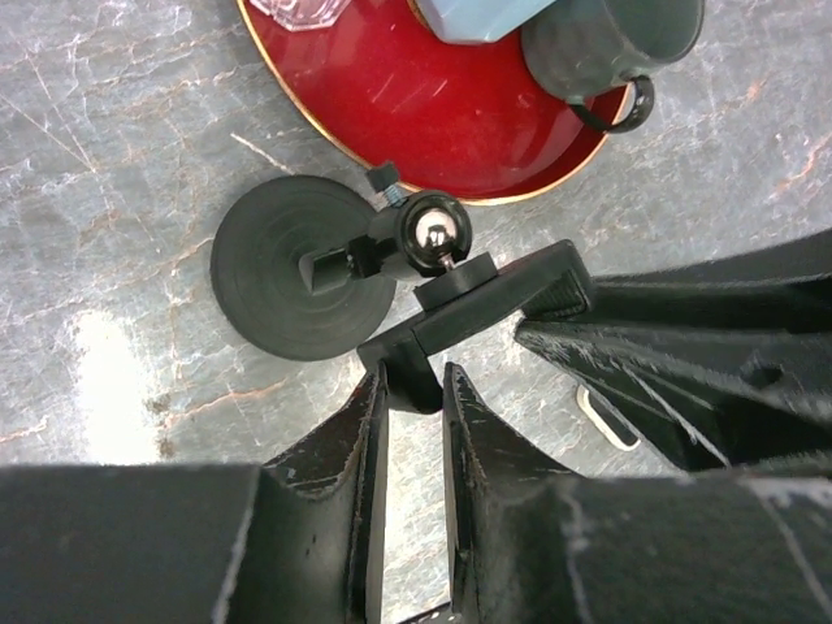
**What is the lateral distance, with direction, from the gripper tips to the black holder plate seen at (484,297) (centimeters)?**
2.0 centimeters to the right.

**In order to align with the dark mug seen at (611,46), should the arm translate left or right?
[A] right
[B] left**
[A]

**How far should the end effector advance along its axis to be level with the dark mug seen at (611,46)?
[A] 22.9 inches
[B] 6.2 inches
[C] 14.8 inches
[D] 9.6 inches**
[D]

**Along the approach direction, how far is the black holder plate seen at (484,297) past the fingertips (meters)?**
0.018 meters.

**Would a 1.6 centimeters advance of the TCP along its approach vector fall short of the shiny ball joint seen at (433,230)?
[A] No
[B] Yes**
[B]

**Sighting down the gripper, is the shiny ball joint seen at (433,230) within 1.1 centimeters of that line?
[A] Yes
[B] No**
[B]

